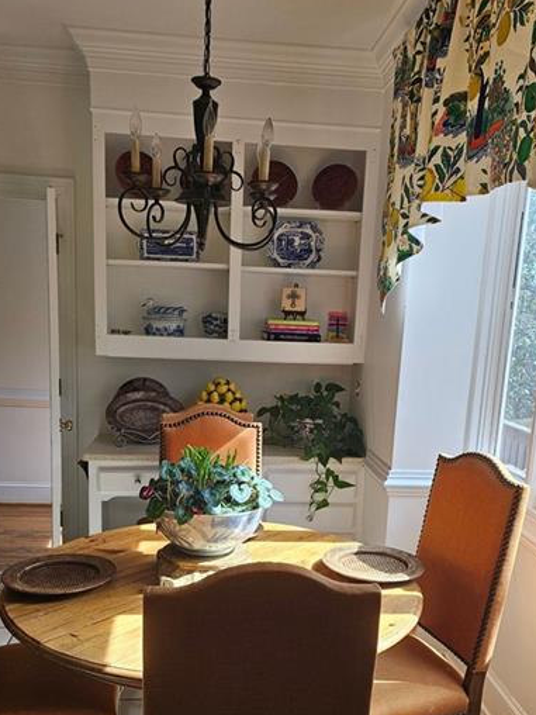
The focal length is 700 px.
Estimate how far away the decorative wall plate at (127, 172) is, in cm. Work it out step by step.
Opposite edges: (114, 169), (151, 169)
Actual span ≈ 17.7 cm
Span in the image = 151 − 114 = 37 px
Distance from the camera = focal length × actual span / span in the image = 700 × 17.7 / 37 = 334.9 cm
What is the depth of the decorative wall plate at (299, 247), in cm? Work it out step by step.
Opposite edges: (267, 248), (324, 248)
Actual span ≈ 28.5 cm
Span in the image = 324 − 267 = 57 px
Distance from the camera = focal length × actual span / span in the image = 700 × 28.5 / 57 = 350.0 cm
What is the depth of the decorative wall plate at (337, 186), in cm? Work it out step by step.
Opposite edges: (311, 186), (358, 186)
Actual span ≈ 23.9 cm
Span in the image = 358 − 311 = 47 px
Distance from the camera = focal length × actual span / span in the image = 700 × 23.9 / 47 = 356.0 cm
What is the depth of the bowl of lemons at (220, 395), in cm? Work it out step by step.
Opposite edges: (199, 395), (248, 407)
Actual span ≈ 25.3 cm
Span in the image = √((248 − 199)² + (407 − 395)²) = 50 px
Distance from the camera = focal length × actual span / span in the image = 700 × 25.3 / 50 = 354.2 cm
